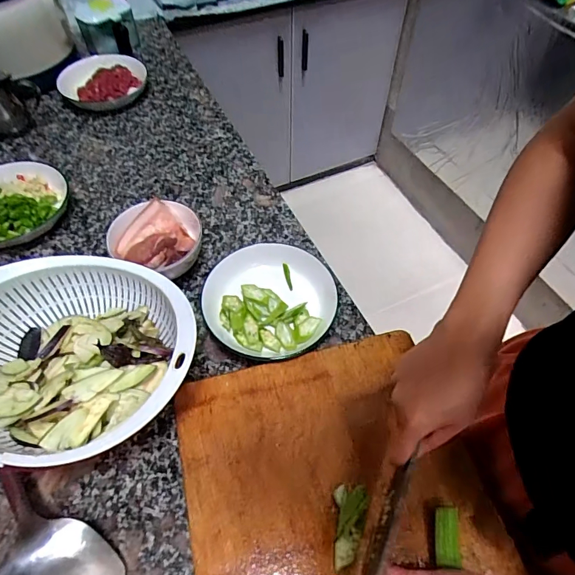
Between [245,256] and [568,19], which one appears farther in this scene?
[568,19]

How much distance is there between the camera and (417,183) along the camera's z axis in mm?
1586

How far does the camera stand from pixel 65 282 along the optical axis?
0.50 metres

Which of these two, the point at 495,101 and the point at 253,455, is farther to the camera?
the point at 495,101

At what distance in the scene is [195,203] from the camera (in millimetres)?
671

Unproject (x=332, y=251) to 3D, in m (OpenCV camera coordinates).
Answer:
(0.167, -0.133, 1.526)

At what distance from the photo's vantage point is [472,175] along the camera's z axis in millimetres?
1264

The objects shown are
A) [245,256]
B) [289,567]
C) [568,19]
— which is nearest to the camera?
[289,567]

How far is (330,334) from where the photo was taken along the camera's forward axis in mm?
535

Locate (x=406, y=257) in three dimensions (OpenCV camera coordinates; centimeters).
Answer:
(42.8, -10.8, 149.1)

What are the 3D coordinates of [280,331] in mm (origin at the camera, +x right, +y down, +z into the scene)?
(-9, 55, 519)

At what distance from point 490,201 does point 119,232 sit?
3.661 feet

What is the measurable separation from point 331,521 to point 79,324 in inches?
14.00

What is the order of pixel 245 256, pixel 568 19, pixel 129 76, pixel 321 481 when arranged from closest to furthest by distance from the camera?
pixel 321 481 < pixel 245 256 < pixel 129 76 < pixel 568 19

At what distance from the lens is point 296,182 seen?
5.558 ft

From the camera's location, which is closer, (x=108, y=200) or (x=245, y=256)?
(x=245, y=256)

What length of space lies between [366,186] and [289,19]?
0.71 m

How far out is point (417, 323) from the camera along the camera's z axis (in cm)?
141.9

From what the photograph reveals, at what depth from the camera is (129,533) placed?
0.41m

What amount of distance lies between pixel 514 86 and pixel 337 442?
3.687 feet

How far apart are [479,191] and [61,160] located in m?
1.12

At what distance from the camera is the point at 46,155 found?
730mm

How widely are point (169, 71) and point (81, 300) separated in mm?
605
